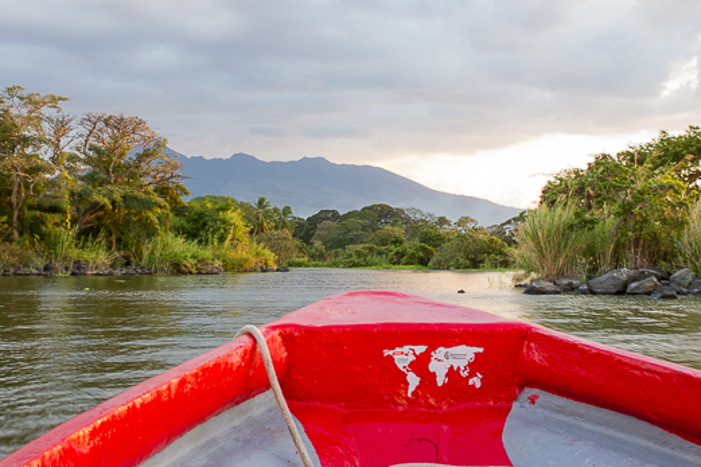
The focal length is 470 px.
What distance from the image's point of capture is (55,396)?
7.96 ft

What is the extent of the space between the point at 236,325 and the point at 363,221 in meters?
53.5

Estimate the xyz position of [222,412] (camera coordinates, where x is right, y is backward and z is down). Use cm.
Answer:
(-36, -133, 50)

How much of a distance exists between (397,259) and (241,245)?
16241mm

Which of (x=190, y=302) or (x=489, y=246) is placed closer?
(x=190, y=302)

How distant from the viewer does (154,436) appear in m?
1.05

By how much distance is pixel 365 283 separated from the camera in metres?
14.6

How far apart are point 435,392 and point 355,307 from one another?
0.54m

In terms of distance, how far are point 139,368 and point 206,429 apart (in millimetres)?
1927

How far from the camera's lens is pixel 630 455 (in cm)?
131

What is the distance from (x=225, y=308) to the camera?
6.46 metres

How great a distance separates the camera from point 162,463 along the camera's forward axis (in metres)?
1.09

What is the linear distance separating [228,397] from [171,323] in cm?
386

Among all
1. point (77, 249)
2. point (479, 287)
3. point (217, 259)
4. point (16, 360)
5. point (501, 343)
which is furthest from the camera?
point (217, 259)

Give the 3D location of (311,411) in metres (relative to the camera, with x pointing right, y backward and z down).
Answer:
(-0.13, -1.62, 0.61)

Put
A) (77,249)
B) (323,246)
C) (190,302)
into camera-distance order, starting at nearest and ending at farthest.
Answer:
(190,302)
(77,249)
(323,246)

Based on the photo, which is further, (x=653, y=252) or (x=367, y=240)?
(x=367, y=240)

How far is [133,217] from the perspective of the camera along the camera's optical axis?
21087 millimetres

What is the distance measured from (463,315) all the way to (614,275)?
27.1ft

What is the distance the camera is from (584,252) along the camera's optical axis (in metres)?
10.0

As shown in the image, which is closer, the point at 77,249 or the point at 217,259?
the point at 77,249

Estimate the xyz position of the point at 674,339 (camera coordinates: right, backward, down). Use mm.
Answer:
(2774, -3956, 909)

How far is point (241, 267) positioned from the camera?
24696 mm
